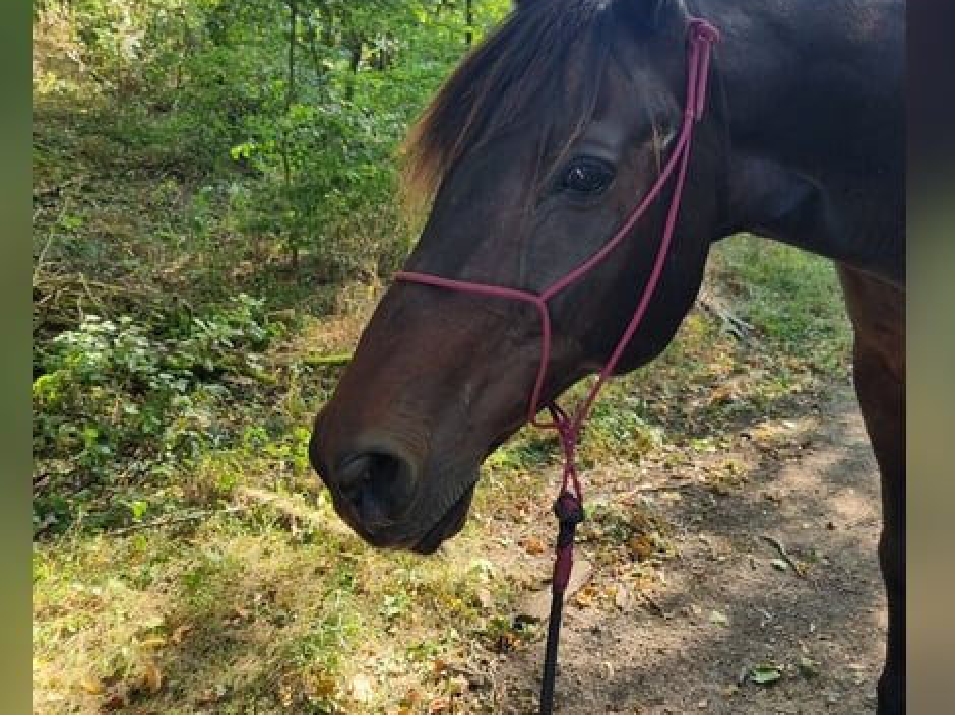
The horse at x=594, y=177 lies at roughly seventy-eight centimetres from the camera.
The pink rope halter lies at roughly seventy-six centimetres from the camera.
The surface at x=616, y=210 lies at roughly seventy-nine centimetres from the camera.
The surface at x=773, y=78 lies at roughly eighty-five centimetres from the camera.
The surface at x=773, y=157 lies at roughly eighty-six centimetres from the camera.
